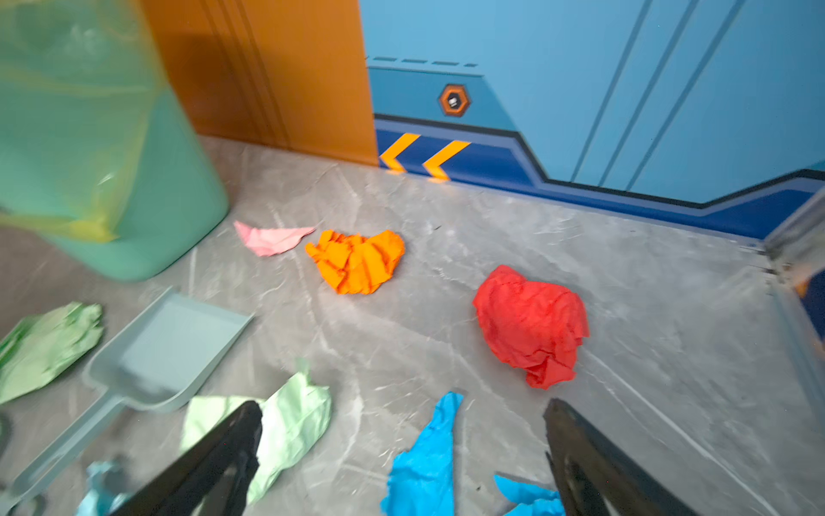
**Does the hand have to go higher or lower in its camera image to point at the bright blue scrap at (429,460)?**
Down

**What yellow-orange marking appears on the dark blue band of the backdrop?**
Two chevron-shaped arrows

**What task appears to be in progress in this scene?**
Scattered, crumpled scraps appear to be being cleared from the surface.

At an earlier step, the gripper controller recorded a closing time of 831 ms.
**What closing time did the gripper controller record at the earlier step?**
831 ms

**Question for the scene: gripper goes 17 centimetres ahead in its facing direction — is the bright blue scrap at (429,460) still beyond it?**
No

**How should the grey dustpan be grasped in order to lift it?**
Grip it by its handle.

